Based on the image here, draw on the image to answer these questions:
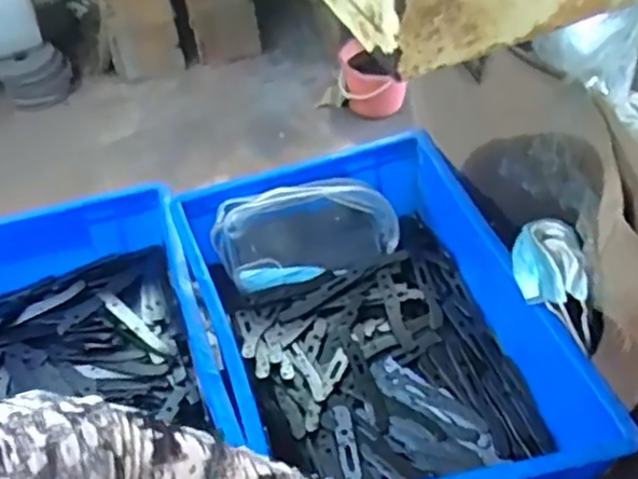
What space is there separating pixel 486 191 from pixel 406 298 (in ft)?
0.473

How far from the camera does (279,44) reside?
231.2 centimetres

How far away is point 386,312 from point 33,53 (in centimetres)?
181.3

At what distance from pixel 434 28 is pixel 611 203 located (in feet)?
0.597

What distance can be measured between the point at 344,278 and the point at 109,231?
278 mm

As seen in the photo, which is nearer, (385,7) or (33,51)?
(385,7)

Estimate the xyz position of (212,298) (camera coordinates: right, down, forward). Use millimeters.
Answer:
(-107, 59, 705)

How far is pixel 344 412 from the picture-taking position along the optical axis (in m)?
0.676

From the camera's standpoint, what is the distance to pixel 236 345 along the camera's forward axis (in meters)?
0.705

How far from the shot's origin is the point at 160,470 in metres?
0.292

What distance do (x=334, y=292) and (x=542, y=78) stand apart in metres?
0.329

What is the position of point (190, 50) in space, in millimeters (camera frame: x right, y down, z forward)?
(-431, -633, 2332)

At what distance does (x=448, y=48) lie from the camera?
1.455 feet

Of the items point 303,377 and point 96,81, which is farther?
point 96,81

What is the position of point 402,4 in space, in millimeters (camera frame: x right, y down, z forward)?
(48, -136, 408)

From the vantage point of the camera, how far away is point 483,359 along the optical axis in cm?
72.0

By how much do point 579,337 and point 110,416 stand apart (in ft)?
1.533

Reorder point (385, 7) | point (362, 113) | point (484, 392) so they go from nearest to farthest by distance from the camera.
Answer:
point (385, 7)
point (484, 392)
point (362, 113)

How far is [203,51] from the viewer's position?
2.336m

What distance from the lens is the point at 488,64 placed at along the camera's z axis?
2.066ft

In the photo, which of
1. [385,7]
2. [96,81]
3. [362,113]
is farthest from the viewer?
[96,81]

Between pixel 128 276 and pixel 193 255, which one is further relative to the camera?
pixel 128 276

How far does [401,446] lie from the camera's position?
65.8 cm
